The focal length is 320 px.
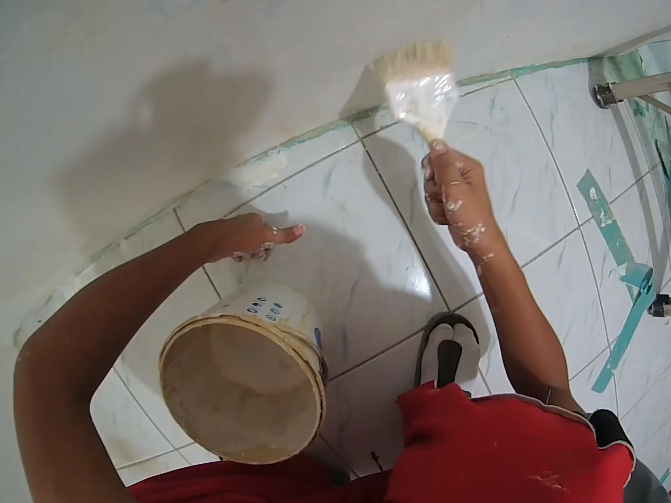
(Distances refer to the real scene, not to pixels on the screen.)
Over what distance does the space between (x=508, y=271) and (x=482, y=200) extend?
80 millimetres

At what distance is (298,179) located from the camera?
1.485ft

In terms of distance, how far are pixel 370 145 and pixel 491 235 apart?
234 mm

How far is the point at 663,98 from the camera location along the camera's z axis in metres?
0.427

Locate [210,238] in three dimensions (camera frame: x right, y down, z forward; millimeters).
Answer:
(-133, -14, 324)

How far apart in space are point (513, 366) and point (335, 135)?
1.290ft

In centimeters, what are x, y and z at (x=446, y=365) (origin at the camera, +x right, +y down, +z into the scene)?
(15.9, 16.8, 43.2)

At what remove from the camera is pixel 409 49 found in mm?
263

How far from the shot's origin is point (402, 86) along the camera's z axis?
0.920ft

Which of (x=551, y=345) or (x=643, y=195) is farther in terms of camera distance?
(x=643, y=195)

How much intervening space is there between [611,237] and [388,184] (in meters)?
0.471

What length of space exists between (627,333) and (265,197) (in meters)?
0.809

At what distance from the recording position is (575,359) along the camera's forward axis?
19.50 inches

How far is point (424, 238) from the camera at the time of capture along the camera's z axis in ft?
1.522

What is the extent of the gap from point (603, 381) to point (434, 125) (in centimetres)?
70.3

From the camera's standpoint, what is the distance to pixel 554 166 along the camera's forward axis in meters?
0.451

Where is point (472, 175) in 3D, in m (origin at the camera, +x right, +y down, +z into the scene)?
(0.135, -0.077, 0.295)

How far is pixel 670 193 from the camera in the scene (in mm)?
453

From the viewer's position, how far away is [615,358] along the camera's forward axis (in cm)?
49.9

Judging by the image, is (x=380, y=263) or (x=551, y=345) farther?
(x=380, y=263)
